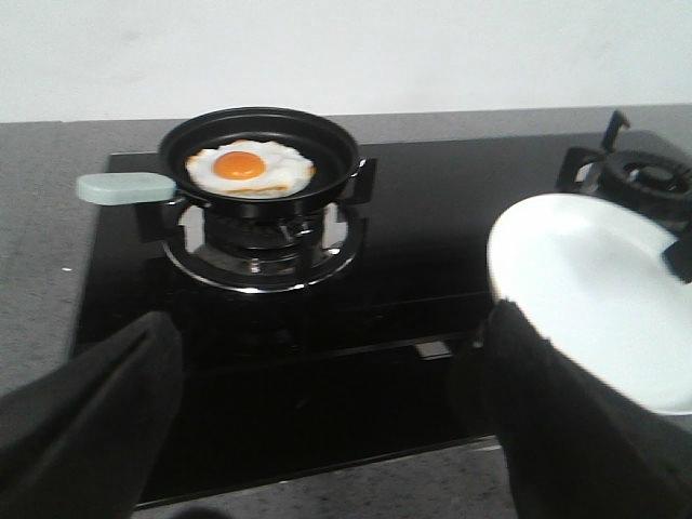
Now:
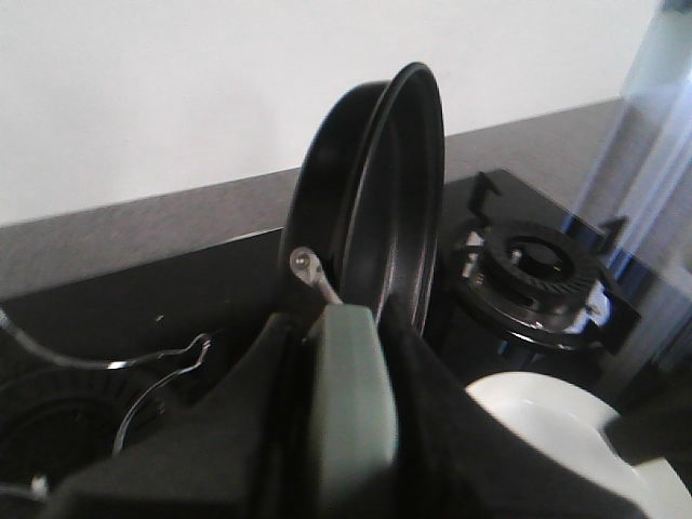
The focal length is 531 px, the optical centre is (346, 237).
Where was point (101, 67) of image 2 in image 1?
out of view
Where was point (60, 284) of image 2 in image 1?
hidden
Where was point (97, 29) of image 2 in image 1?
out of view
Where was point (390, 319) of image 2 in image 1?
on the gripper
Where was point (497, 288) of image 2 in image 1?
[608, 194]
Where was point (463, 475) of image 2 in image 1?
on the gripper
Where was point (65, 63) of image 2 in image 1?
out of view
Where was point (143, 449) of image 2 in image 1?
on the gripper
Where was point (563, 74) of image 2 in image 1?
out of view
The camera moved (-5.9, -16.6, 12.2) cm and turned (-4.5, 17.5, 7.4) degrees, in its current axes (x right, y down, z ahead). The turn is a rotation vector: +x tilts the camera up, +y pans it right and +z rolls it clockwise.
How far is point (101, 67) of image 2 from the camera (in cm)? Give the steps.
In image 1: out of view, so can't triangulate
Estimated depth: about 44.7 cm
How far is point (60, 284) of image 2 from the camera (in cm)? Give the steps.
In image 1: hidden, so can't triangulate
Estimated depth: about 45.2 cm
